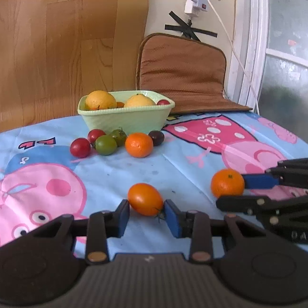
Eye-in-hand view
The distance from the camera to the pale green bowl seen at (126, 118) comes out to 28 cm.
Between the orange oval tomato seen at (146, 198) and the spot at pixel (242, 220), the one more in the foreground is the spot at pixel (242, 220).
The depth of the spot at pixel (292, 127) is 49 cm.
The distance from the camera to the dark purple tomato seen at (156, 137) is 27 cm.
From the lens, the spot at pixel (156, 29) is about 43 cm away.
The estimated distance from the spot at pixel (57, 95) to the pale green bowl seen at (126, 118) is 27 cm.
Taking depth into account, the cartoon-pig tablecloth seen at (106, 170) and the dark purple tomato seen at (156, 137) are 9 cm apart.
As the crow flies, the spot at pixel (292, 127) to the orange oval tomato seen at (146, 198) is 64 cm.
